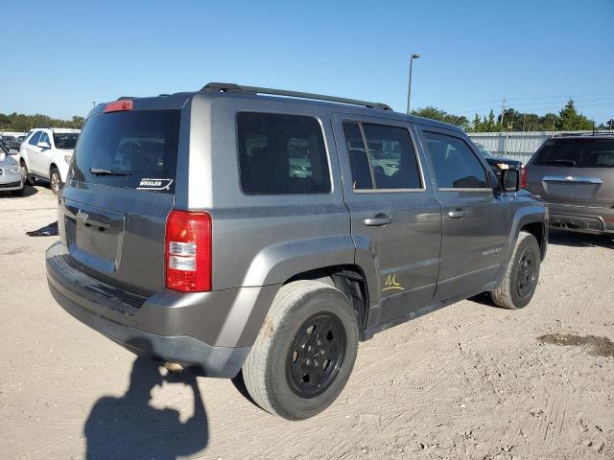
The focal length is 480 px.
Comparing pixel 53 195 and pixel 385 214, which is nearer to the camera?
pixel 385 214

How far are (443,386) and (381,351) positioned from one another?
66 centimetres

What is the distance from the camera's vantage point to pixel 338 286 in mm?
3312

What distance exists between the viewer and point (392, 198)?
3385 mm

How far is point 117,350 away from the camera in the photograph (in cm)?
374

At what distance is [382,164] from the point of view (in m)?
3.44

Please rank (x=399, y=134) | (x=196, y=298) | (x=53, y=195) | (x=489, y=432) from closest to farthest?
1. (x=196, y=298)
2. (x=489, y=432)
3. (x=399, y=134)
4. (x=53, y=195)

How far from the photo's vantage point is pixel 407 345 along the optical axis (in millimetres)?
4086

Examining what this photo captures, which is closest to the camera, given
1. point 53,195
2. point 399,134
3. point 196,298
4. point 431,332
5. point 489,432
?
point 196,298

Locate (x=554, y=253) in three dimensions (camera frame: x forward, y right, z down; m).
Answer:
(7.78, 3.98, 0.38)

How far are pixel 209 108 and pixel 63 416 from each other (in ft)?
6.60

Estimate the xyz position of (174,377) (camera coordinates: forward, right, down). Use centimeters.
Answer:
(337, -93, 103)

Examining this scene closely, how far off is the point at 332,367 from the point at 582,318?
311 cm

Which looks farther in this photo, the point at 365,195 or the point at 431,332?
the point at 431,332

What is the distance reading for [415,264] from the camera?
354 cm

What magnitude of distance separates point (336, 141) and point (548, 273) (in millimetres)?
4779

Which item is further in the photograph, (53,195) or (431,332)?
(53,195)

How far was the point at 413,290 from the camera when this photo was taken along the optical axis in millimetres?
3605

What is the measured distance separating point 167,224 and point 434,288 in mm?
2255

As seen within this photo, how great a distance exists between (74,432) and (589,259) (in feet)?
24.1

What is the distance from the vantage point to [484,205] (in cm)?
421

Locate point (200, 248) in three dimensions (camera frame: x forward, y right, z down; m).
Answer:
(2.38, -0.53, 0.09)

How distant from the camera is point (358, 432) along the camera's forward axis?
2855 millimetres
